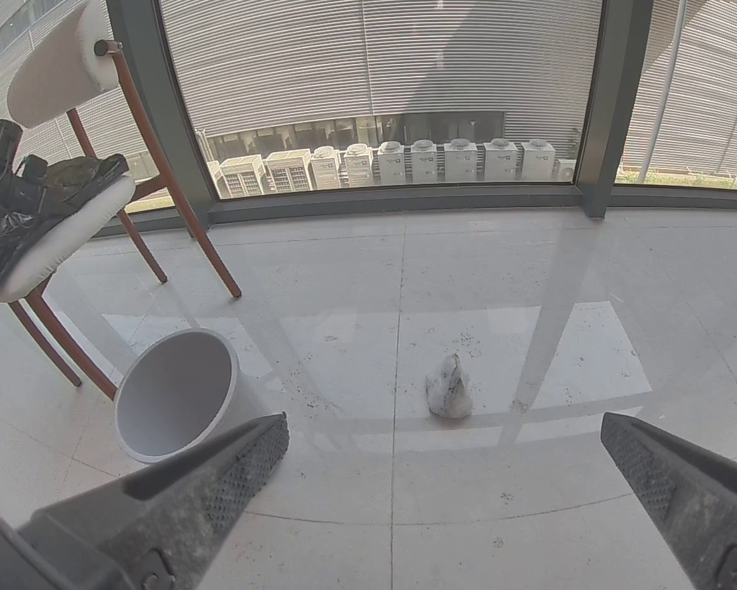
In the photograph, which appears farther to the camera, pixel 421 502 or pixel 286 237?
pixel 286 237

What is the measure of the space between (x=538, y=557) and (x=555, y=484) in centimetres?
12.8

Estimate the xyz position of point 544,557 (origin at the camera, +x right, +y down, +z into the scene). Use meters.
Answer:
(0.244, 0.421, 0.386)

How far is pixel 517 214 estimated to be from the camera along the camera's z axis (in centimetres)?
103.3

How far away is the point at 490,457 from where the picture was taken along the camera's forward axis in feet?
1.746

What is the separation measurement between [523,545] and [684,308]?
0.727 m

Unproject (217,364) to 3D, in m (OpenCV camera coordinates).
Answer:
(-0.267, 0.122, 0.568)

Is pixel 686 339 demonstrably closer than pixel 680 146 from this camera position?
Yes

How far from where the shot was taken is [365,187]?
117.9cm

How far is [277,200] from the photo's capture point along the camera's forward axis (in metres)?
1.230

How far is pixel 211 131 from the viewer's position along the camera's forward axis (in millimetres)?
1093

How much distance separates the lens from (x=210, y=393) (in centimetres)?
61.6

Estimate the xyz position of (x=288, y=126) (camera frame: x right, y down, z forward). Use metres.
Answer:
(-0.297, -0.565, 1.051)

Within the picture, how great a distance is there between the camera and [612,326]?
0.644 metres

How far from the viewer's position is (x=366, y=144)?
105.8 centimetres

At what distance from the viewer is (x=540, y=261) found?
0.847 metres

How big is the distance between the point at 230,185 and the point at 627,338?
1.425 m

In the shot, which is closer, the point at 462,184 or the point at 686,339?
the point at 686,339

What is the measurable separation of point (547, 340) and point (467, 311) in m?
0.204

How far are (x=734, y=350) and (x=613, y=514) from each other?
1.738 feet

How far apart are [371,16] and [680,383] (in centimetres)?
124.5
